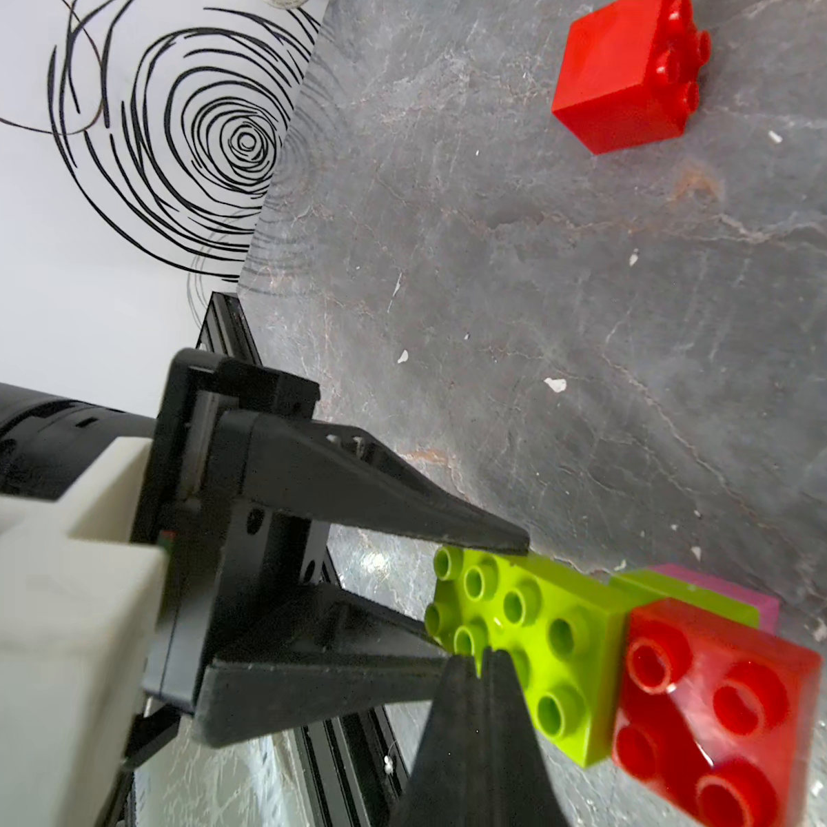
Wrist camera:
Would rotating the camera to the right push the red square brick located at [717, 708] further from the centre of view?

no

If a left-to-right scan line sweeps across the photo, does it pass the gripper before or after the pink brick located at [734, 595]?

before

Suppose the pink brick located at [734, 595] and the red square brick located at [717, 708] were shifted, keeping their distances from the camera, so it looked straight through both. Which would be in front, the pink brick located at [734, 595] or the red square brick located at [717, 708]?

the red square brick

